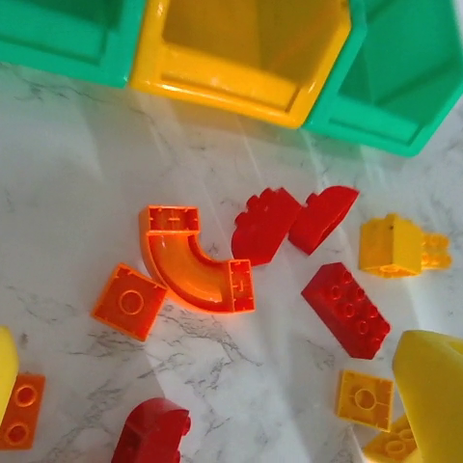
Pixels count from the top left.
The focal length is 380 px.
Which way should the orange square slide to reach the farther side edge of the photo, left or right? right
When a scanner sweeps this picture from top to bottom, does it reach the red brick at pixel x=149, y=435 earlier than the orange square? no
